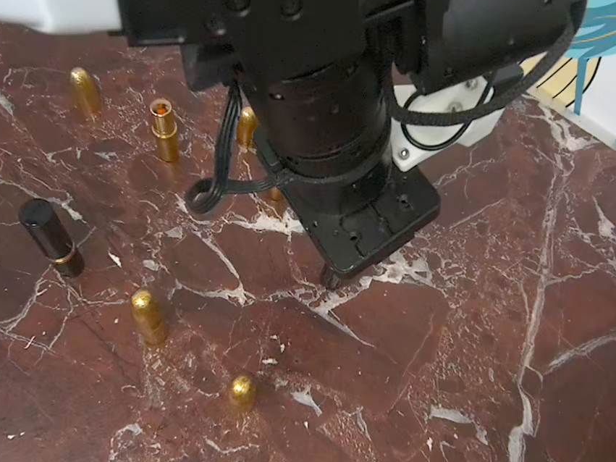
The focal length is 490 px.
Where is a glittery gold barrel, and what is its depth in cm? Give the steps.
Pixel: (161, 111)
Opposite edges: (160, 98), (168, 161)
Span in pixels = √((168 - 160)² + (161 - 98)²) = 64 px
True span ≈ 5.3 cm
Depth = focal length × true span / span in pixels = 490 × 5.3 / 64 = 40.6 cm
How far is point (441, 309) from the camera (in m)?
0.42
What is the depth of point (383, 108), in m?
0.21
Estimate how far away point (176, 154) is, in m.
0.43
